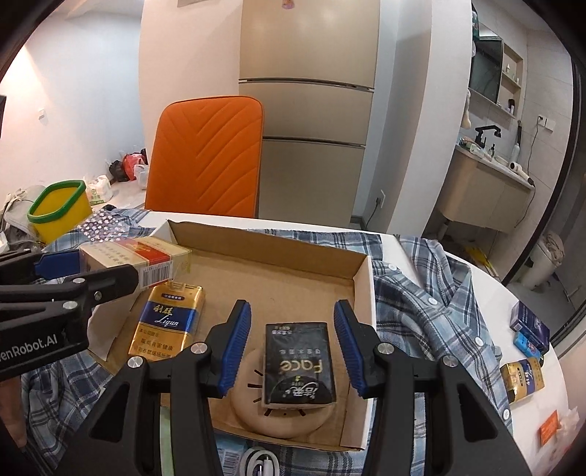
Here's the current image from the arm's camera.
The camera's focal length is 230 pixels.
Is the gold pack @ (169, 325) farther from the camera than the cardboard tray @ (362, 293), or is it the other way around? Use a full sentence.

Given the gold pack @ (169, 325) and the cardboard tray @ (362, 293), the farther one from the lens is the cardboard tray.

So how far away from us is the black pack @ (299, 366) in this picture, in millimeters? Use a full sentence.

The z-distance from the camera to the black pack @ (299, 366) is 135 mm.

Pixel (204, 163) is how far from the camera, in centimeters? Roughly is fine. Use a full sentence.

Pixel (204, 163) appears at a camera distance of 49 cm.

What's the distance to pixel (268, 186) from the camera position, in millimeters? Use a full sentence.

The camera is separated from pixel (268, 186) by 956 mm.

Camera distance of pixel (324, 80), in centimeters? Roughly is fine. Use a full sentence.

Looking through the camera, pixel (324, 80) is about 65 cm away.

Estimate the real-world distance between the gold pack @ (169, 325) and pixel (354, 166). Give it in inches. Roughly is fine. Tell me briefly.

Straight-line distance, the gold pack @ (169, 325) to pixel (354, 166): 35 in.

